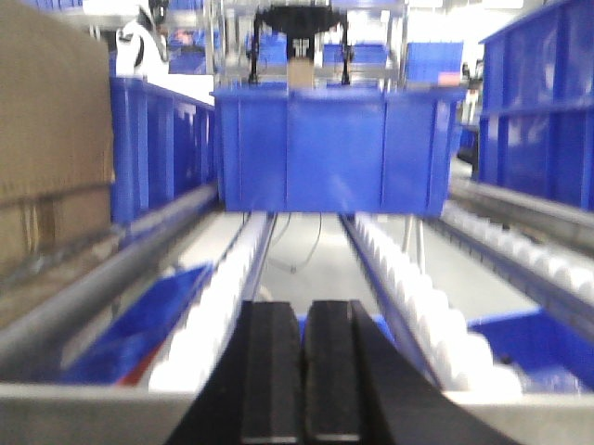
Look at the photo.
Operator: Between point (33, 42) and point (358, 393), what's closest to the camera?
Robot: Point (358, 393).
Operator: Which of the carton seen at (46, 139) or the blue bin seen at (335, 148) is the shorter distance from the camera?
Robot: The carton.
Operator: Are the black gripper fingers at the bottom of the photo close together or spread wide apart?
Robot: Close together
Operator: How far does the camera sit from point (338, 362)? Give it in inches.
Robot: About 3.5 inches.
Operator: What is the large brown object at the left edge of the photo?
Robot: It looks like a cardboard box.
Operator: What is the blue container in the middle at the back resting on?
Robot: The blue container is resting on the roller tracks.
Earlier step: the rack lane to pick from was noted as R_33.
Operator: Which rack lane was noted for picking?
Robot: R_33
